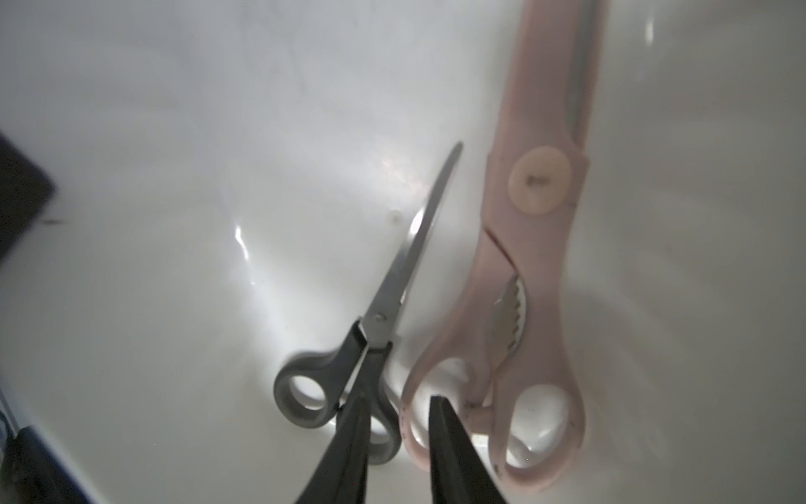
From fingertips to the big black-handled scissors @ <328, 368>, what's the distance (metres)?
0.040 meters.
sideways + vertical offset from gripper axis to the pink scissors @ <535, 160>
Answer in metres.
Right 0.036 meters, up 0.075 meters.
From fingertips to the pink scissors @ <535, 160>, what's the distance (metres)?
0.084 meters.
